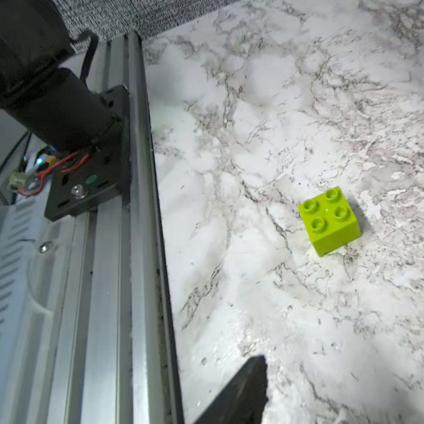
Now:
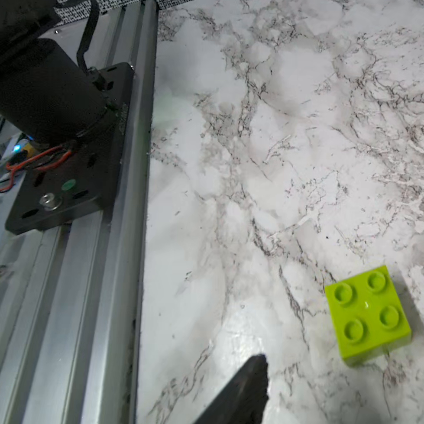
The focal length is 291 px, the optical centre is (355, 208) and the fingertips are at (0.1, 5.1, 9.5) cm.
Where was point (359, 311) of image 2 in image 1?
[321, 214]
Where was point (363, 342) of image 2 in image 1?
[325, 230]
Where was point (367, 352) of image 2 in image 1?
[331, 242]
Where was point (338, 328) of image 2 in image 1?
[307, 226]
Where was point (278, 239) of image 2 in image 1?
[263, 191]
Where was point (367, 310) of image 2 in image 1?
[327, 212]
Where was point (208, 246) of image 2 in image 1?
[210, 204]
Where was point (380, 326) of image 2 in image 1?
[335, 218]
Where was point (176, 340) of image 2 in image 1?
[195, 265]
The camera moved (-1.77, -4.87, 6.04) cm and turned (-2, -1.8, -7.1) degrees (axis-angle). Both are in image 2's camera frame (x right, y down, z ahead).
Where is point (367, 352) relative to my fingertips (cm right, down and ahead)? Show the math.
Match in image 1: (331, 242)
Lens distortion: small
Corrected for the turn = (331, 242) rotated by (2, 1.8, 7.1) degrees = (337, 229)
Disparity in y = 229 - 352 = -123 px
Pixels from centre = 229 - 208 = 21 px
Depth = (focal length · move down - pixels from centre · move ahead) / disparity = (291 · (-4.87) - 21 · 6.04) / (-123) = (-1417.17 - 126.84) / (-123) = -1544.01 / (-123) = 12.6 cm
Right of the camera ≈ 0.5 cm
Down from the camera ≈ 5.8 cm
From the fingertips = (right, down, depth) - fingertips = (0.5, 5.8, 12.6) - (0.1, 5.1, 9.5) = (0.4, 0.7, 3.1) cm
Between the fingers? no
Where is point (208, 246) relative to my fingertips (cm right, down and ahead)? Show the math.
Match in image 1: (210, 204)
Lens distortion: small
Corrected for the turn = (210, 204) rotated by (2, 1.8, 7.1) degrees = (223, 177)
Disparity in y = 177 - 246 = -69 px
Pixels from centre = 177 - 208 = -31 px
Depth = (focal length · move down - pixels from centre · move ahead) / disparity = (291 · (-4.87) - (-31) · 6.04) / (-69) = (-1417.17 - (-187.24)) / (-69) = -1229.93 / (-69) = 17.8 cm
Right of the camera = (x - centre x) · depth / focal length = (208 - 355) · 17.8 / 291 = -9.0 cm
Down from the camera = (y - centre y) · depth / focal length = (246 - 208) · 17.8 / 291 = 2.3 cm
From the fingertips = (right, down, depth) - fingertips = (-9.0, 2.3, 17.8) - (0.1, 5.1, 9.5) = (-9.1, -2.8, 8.3) cm
Between the fingers? no
